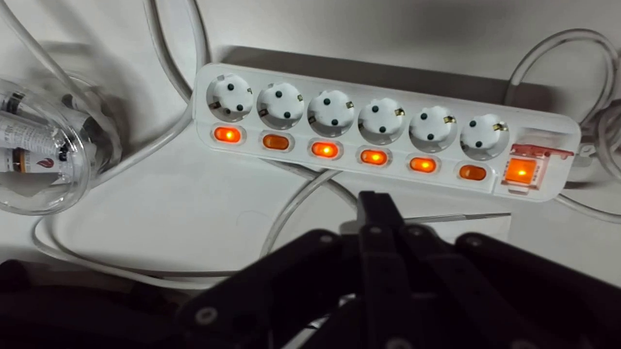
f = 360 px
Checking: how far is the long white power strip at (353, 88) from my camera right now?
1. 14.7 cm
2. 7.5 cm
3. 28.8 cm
3
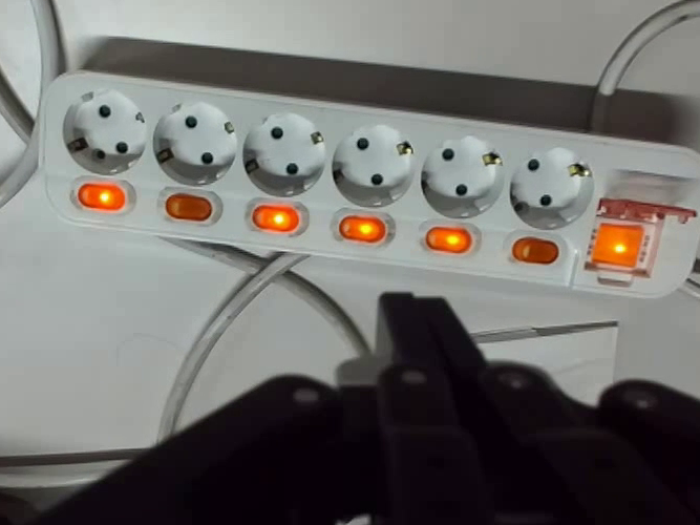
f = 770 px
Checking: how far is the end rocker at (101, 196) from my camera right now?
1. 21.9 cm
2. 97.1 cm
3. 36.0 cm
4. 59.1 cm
3
